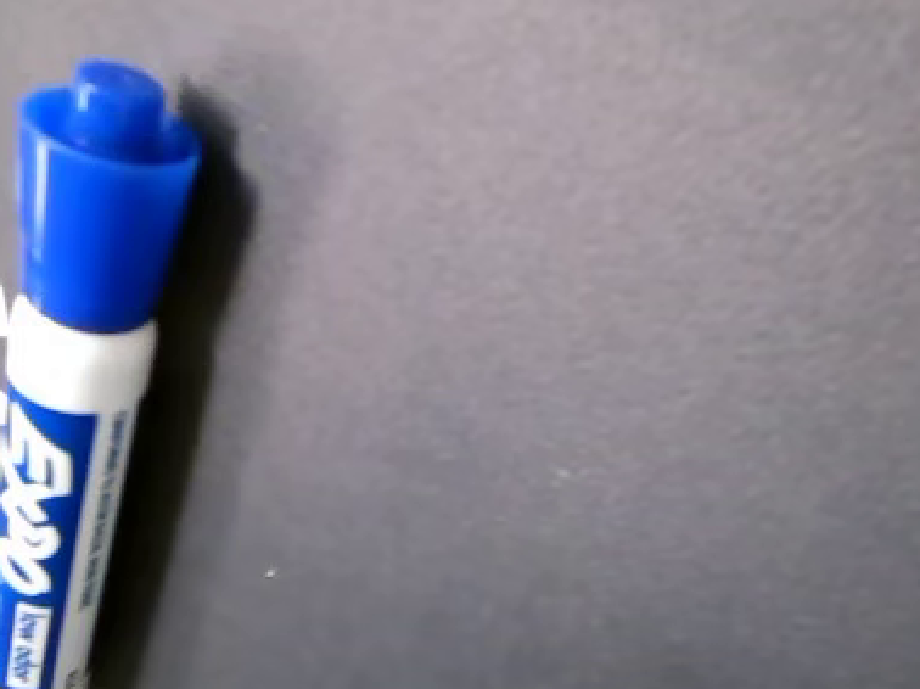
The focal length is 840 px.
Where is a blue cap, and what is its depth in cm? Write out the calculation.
Pixel: (108, 161)
Edges: (109, 62), (109, 332)
Size in pixels = 332 - 62 = 270 px
True size ≈ 3.0 cm
Depth = focal length * true size / size in pixels = 840 * 3.0 / 270 = 9.3 cm
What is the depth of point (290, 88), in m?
0.089
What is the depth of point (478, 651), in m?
0.103
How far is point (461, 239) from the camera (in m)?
0.084
